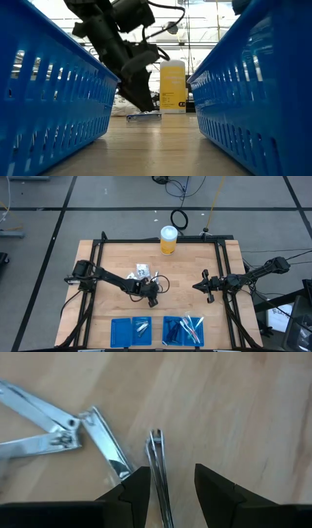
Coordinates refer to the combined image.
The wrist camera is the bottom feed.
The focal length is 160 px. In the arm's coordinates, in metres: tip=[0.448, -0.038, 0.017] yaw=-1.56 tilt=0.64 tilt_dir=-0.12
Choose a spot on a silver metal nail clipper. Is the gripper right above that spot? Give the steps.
Silver metal nail clipper: pixel (105, 450)
Spot straight below the gripper: (167, 471)
Offset right in the picture ≈ -0.051 m
Offset up in the picture ≈ 0.017 m
Picture right, in the arm's axes = (cos(yaw), sin(yaw)) = (cos(-1.56), sin(-1.56)) = (0.011, -1.000)
Picture up, in the arm's axes = (-sin(yaw), cos(yaw)) = (1.000, 0.011)
Move = offset right * picture right + offset up * picture up = -0.051 * (0.011, -1.000) + 0.017 * (1.000, 0.011) = (0.016, 0.051) m
New position = tip + move = (0.448, -0.038) + (0.016, 0.051) = (0.464, 0.013) m
Distance to move = sqrt(0.016^2 + 0.051^2) = 0.053 m
Lined up (within 0.02 m)? 0.053 >= 0.02, so no
